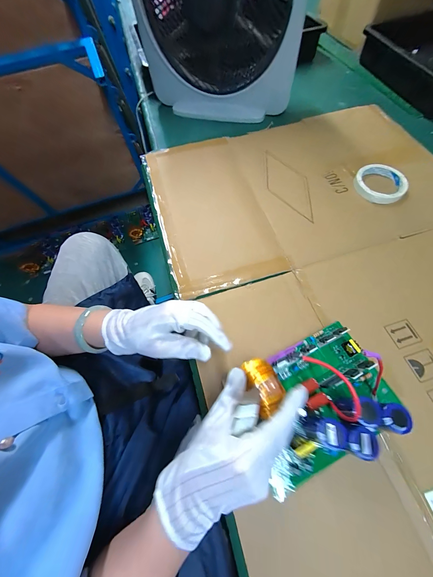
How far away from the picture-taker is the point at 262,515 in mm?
262

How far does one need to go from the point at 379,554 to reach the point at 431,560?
0.165ft

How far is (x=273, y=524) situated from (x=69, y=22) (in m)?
1.009

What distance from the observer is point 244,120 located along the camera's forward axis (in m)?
0.615

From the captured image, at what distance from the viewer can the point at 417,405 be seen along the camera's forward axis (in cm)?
30.1

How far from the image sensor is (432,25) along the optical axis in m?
0.711

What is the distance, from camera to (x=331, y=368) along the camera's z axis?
24.5 cm

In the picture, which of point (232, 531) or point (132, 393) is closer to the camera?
point (232, 531)

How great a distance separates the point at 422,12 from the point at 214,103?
26.69 inches

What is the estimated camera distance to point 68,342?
1.115 ft

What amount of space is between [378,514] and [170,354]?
29.3 centimetres

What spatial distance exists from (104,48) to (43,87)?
0.190m

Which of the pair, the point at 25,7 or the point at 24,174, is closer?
the point at 25,7

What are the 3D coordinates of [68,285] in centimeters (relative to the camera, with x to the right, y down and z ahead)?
(-31.1, -0.6, 48.3)

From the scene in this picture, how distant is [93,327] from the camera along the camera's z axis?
0.333 metres

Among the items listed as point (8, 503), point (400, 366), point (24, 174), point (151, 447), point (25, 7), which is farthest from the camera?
point (24, 174)

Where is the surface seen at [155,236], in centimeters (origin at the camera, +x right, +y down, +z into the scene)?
(-28.7, -24.5, 107.3)

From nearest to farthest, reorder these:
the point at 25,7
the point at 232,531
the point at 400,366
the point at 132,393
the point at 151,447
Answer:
the point at 232,531 < the point at 400,366 < the point at 151,447 < the point at 132,393 < the point at 25,7

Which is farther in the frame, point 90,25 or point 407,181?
point 90,25

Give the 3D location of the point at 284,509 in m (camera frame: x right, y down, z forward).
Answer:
(0.078, 0.253, 0.263)

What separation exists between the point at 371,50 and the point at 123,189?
3.063 ft

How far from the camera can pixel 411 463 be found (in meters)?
0.274

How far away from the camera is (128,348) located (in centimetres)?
29.6
